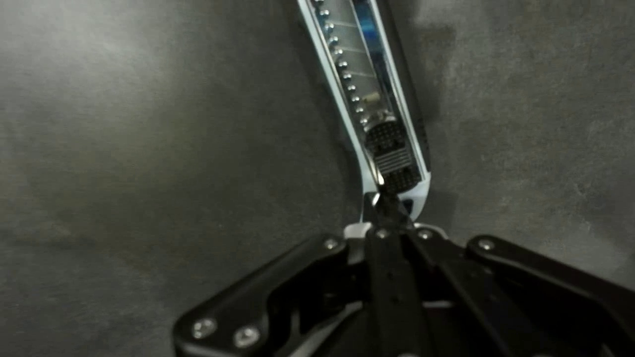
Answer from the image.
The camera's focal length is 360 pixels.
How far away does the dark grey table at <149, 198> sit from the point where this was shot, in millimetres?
188
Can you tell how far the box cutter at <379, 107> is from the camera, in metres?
0.153
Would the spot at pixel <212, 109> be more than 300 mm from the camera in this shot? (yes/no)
No.
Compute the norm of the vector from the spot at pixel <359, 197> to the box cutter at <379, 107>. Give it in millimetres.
56
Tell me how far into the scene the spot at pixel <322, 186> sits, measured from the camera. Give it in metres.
0.188
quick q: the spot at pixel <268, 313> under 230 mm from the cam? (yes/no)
Yes.
